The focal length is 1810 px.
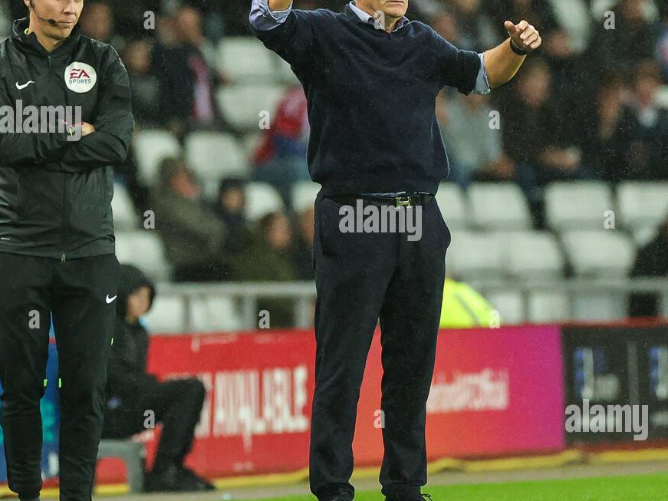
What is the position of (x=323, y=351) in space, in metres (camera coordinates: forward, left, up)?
(7.34, 0.04, -0.41)

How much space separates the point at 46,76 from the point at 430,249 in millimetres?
1697

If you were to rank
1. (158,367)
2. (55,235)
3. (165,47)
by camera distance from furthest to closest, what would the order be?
(165,47) > (158,367) > (55,235)

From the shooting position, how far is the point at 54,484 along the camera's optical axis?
10917mm

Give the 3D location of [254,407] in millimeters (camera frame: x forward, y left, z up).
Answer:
(12053, 530, -1045)

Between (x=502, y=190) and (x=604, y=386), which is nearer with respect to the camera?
(x=604, y=386)

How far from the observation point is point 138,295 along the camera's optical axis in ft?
36.7

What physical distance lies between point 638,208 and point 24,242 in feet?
35.6

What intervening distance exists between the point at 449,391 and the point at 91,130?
6.42 meters

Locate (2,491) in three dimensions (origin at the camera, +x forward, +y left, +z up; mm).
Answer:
(10933, 1990, -1447)

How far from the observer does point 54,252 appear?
6697 mm

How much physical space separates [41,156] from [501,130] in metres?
10.0

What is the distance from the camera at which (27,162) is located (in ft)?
21.8

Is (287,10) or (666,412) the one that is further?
(666,412)

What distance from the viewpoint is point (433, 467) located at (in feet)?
41.3

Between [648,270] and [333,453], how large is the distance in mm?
8668

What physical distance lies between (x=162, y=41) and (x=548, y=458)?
461 centimetres

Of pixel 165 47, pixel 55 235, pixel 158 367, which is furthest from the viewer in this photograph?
pixel 165 47

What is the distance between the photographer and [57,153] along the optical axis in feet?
21.8

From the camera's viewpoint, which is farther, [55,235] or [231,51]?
[231,51]

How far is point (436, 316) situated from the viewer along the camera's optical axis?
7460 mm

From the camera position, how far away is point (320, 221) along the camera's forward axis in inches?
287

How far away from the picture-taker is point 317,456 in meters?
7.26
